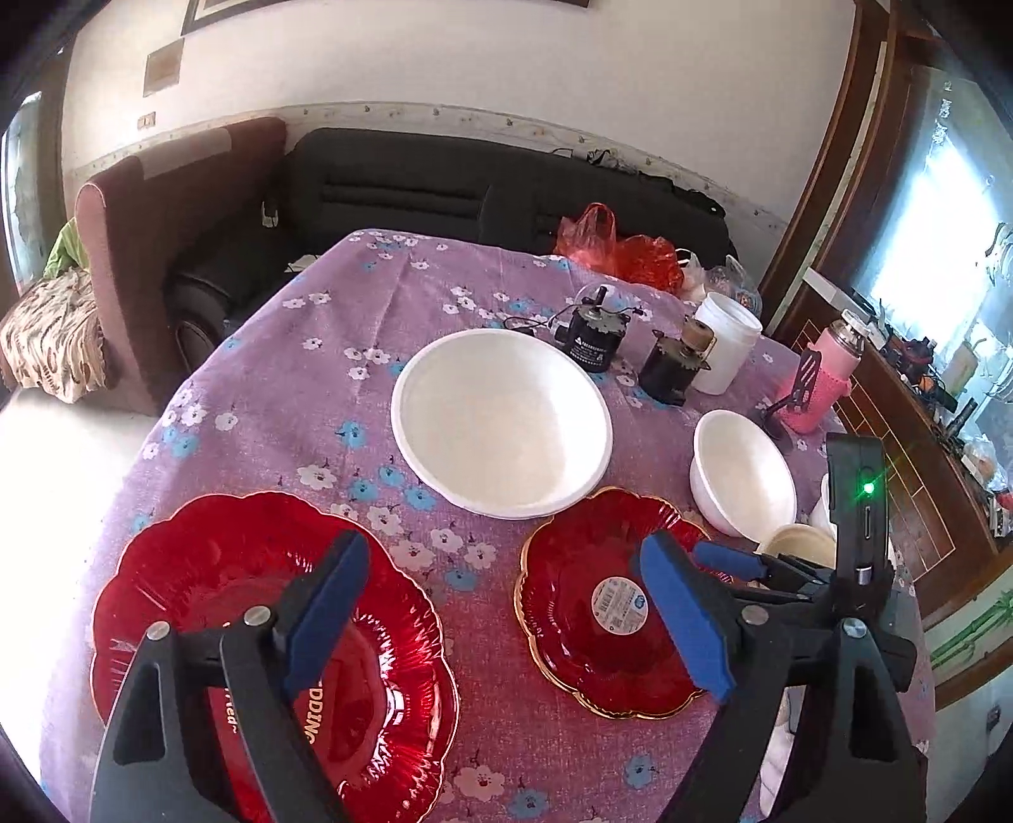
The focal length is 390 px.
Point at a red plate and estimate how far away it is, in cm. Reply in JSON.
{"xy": [624, 670], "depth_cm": 20.3}
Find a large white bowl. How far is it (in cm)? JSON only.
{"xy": [501, 424], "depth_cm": 31.0}
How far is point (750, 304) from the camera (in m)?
1.065
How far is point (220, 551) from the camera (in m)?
0.169
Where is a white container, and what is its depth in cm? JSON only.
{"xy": [736, 326], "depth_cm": 37.5}
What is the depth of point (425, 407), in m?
0.268
